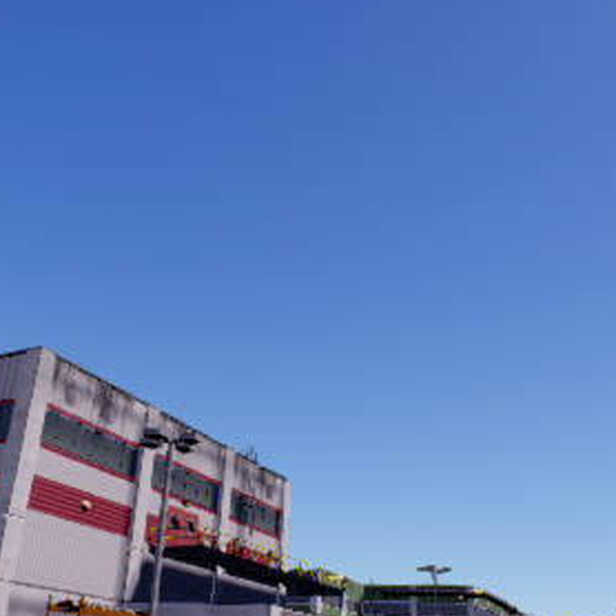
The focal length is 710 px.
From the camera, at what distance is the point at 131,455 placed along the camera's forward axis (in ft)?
117

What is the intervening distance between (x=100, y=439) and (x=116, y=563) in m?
6.02

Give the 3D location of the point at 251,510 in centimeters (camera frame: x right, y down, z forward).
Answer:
(-392, 1377, 4565)

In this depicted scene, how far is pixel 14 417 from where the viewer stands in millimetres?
29803

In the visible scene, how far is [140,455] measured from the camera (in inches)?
1420

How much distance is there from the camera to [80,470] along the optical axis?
32020 mm

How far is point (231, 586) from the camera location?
41626 millimetres

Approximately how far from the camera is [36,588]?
28.3 metres

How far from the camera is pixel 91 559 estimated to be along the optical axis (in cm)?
3153

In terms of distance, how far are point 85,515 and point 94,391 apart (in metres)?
5.96

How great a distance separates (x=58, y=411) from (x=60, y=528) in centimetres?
524

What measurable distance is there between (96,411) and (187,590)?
1177 centimetres

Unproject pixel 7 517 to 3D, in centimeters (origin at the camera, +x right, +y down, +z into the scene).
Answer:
(-1230, 876, 2747)

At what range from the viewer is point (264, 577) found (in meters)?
43.7

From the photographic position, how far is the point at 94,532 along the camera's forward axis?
32.0 meters

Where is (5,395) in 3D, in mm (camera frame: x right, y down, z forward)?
(-13850, 4264, 31008)
